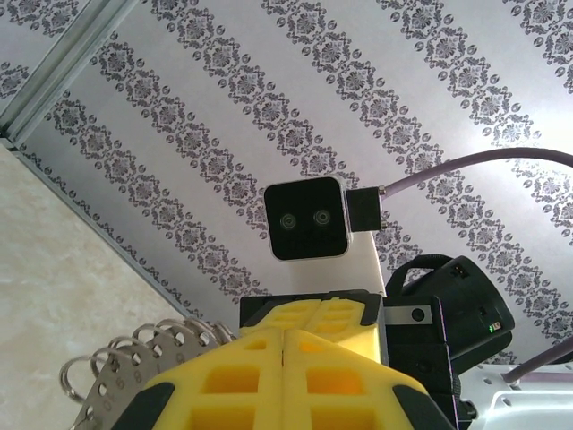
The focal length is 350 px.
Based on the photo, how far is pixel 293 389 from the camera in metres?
0.06

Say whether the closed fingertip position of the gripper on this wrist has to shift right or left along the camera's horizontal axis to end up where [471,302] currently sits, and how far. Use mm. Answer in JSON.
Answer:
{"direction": "right", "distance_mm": 120}

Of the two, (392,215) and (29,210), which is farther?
(392,215)

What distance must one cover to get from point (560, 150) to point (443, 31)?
0.28 metres

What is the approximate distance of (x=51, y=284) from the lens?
442mm

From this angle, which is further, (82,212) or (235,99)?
(82,212)

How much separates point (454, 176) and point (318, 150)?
0.24 m

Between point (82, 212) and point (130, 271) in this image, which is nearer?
point (130, 271)

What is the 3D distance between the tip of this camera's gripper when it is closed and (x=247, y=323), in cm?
4.5

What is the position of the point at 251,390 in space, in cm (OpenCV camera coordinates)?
(-0.6, 3.6, 7.3)

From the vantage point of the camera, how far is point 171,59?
0.59 metres

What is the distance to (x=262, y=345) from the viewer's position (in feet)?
0.27

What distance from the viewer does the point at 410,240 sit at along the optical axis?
0.64 meters

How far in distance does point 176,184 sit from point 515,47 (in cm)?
60.0

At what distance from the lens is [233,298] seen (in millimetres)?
688

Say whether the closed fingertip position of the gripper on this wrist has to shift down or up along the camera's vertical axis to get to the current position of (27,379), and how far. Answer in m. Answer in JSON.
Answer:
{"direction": "down", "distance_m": 0.126}

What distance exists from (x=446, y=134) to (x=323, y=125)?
205 mm

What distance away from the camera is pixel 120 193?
25.67 inches

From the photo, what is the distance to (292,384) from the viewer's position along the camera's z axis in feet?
0.21

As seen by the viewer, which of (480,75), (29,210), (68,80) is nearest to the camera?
(29,210)

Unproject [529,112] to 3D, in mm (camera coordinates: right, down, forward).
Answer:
(406, -172, 568)

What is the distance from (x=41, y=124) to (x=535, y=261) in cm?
92.9

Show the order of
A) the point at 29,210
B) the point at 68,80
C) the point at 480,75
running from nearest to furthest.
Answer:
1. the point at 29,210
2. the point at 480,75
3. the point at 68,80

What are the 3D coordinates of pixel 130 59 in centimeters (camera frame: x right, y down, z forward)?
(-25.4, -26.8, 59.1)

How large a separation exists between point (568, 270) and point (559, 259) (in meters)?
0.03

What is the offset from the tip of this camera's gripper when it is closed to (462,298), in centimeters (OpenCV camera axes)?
(11.6, 1.7, 13.0)

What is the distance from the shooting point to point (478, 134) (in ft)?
1.91
